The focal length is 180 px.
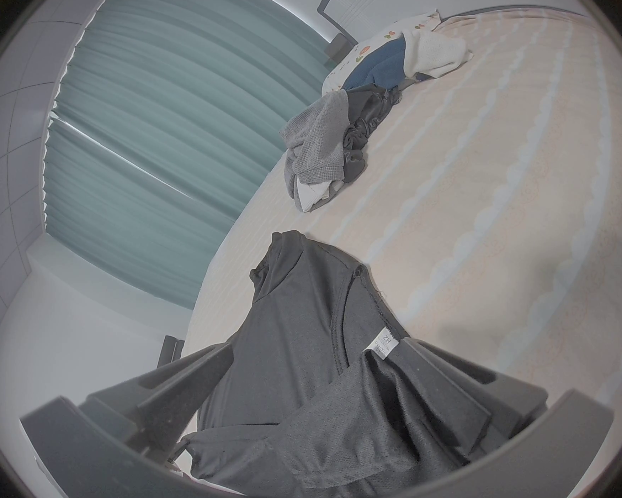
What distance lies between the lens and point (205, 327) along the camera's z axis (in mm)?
665

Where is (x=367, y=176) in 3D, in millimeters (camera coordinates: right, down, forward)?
(89, -113, 271)

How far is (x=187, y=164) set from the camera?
4.207 ft

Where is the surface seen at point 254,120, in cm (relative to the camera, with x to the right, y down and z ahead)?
(-43.1, -98.8, 121.1)

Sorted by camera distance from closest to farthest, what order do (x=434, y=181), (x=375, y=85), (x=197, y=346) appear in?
1. (x=434, y=181)
2. (x=375, y=85)
3. (x=197, y=346)

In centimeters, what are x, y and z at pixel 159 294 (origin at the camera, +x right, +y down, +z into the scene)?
(-203.9, 59.8, 200.2)

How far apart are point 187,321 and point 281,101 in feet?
9.02

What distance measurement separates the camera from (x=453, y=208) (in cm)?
14.2

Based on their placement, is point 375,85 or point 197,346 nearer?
point 375,85

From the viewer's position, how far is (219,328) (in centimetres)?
50.9

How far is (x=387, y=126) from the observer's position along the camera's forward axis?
0.30m

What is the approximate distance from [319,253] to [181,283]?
2425 mm

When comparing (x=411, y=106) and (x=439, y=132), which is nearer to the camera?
(x=439, y=132)

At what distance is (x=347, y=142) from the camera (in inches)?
11.54

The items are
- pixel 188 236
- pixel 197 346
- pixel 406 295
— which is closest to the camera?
pixel 406 295

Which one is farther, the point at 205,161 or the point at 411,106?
the point at 205,161

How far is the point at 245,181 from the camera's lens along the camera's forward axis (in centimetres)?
148.9

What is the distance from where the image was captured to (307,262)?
0.866ft

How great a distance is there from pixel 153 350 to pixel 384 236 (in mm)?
2714

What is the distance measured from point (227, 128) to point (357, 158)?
1.40 meters

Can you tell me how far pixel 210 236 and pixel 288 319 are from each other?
179.6 cm

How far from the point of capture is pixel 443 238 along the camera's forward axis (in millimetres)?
140

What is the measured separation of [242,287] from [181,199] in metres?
1.48
